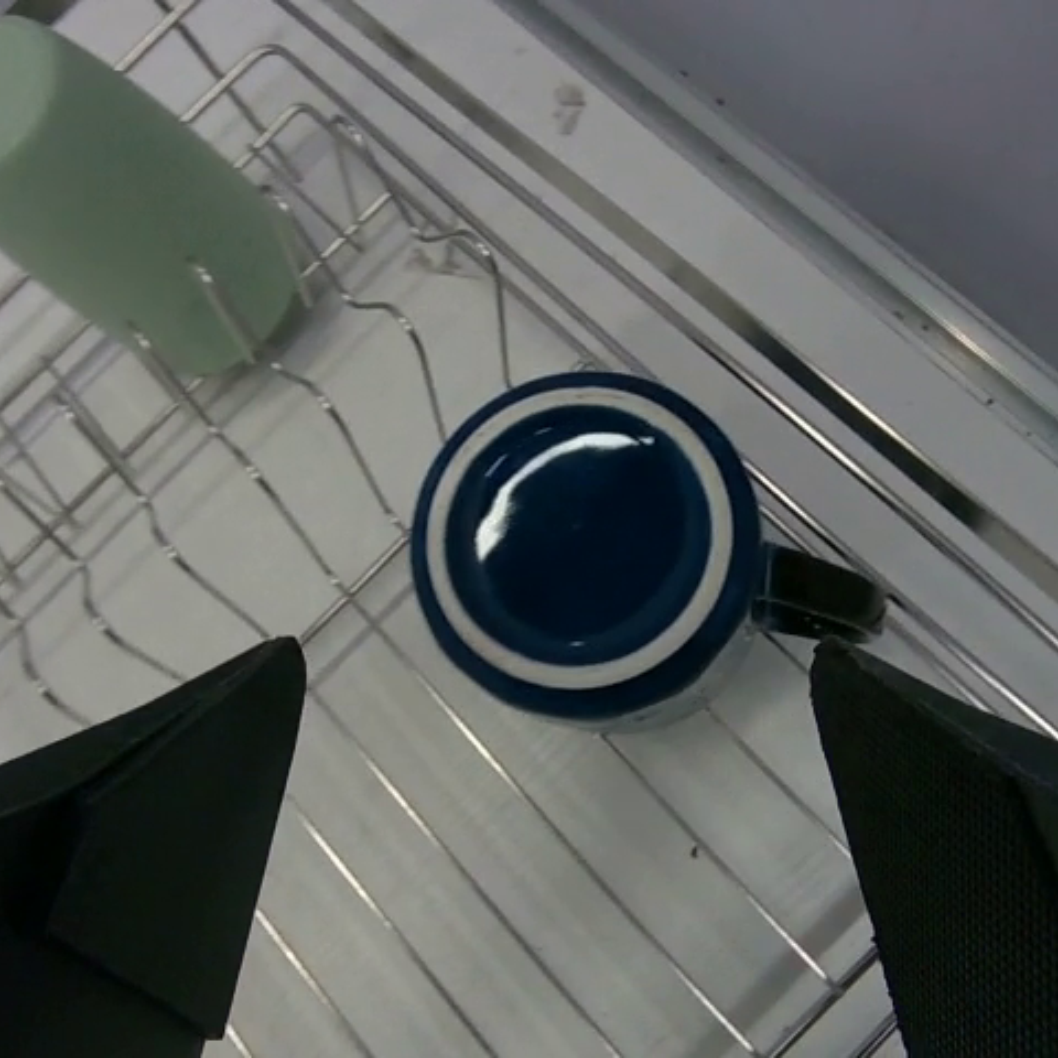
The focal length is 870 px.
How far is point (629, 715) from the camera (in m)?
0.19
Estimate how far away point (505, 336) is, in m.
0.34
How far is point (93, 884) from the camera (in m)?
0.08
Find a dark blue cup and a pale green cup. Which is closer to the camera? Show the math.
Dark blue cup: at (585, 541), depth ≈ 19.8 cm
Pale green cup: at (104, 186), depth ≈ 24.9 cm
Compare the depths: 19.8 < 24.9
Answer: dark blue cup
